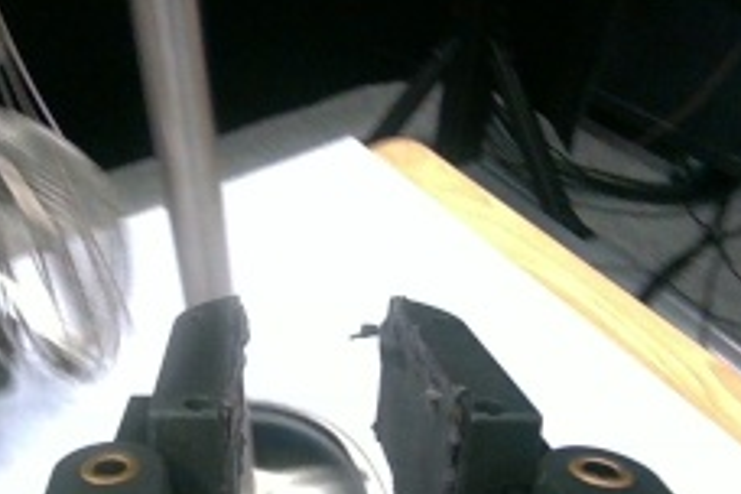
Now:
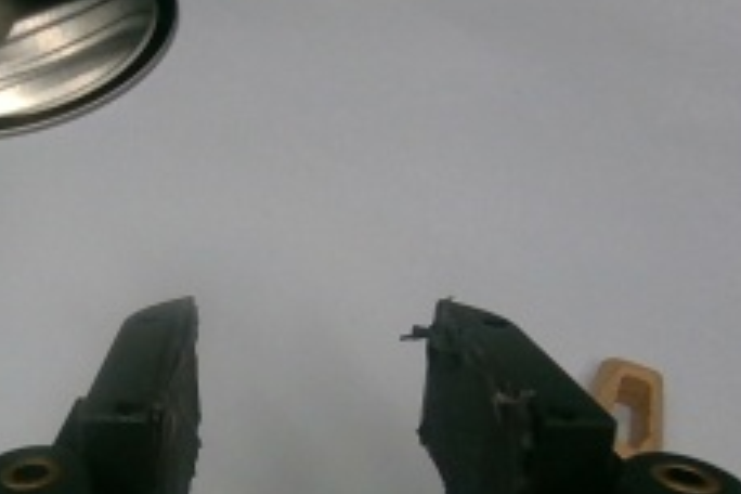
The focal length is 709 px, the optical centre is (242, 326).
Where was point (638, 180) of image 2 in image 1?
out of view
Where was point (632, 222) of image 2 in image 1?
out of view
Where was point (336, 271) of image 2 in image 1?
out of view
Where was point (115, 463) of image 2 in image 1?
on the gripper
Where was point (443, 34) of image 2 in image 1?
out of view
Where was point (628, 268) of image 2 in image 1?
out of view
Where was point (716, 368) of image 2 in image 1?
out of view
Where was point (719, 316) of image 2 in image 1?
out of view
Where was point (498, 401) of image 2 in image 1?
on the gripper
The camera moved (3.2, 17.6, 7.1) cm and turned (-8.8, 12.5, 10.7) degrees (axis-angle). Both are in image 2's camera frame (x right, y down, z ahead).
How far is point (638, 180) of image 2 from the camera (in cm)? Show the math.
Same point in image 1: out of view, so can't triangulate
Depth ≈ 24.0 cm
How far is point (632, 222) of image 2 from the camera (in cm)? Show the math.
Same point in image 1: out of view, so can't triangulate
Depth ≈ 23.0 cm
